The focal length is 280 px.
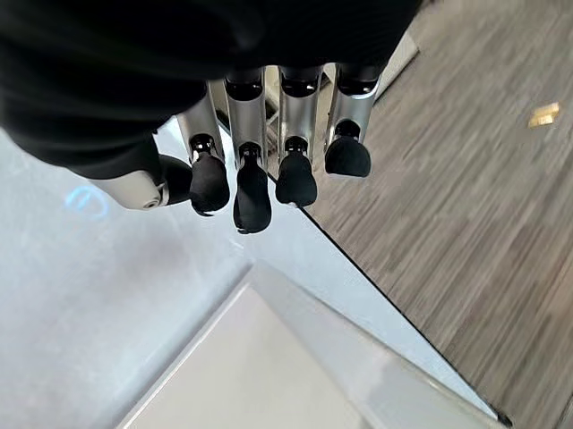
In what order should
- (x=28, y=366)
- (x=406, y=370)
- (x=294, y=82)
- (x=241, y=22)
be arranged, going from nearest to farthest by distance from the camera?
(x=241, y=22), (x=294, y=82), (x=406, y=370), (x=28, y=366)

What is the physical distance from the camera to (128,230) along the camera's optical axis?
1.060 feet

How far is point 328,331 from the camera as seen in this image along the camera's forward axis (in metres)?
0.275

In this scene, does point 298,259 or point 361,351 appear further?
point 298,259

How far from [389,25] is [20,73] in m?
0.068

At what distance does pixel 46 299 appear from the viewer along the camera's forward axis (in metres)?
0.301

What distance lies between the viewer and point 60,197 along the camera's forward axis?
309 mm

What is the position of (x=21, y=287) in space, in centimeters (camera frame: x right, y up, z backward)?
(-26.3, -6.3, -29.6)

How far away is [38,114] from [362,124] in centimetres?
12.6

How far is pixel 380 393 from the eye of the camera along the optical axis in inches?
8.26

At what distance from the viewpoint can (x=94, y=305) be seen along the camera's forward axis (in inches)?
12.24

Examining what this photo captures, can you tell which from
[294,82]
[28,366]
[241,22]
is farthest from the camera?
[28,366]

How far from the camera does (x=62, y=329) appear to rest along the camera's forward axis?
30.3 centimetres

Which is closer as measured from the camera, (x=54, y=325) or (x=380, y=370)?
(x=380, y=370)

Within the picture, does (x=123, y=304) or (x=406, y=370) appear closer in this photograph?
(x=406, y=370)

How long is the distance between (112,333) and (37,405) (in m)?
0.100

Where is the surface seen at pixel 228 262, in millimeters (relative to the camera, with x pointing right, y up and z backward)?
(-53, -42, -343)

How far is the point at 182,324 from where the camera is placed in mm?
326

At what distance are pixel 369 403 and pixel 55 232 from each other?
345 mm

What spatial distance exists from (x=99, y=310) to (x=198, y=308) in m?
0.105

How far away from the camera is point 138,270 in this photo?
0.322 meters

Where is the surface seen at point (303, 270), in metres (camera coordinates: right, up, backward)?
(0.039, -0.054, -0.358)

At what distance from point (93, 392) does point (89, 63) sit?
1.226 ft
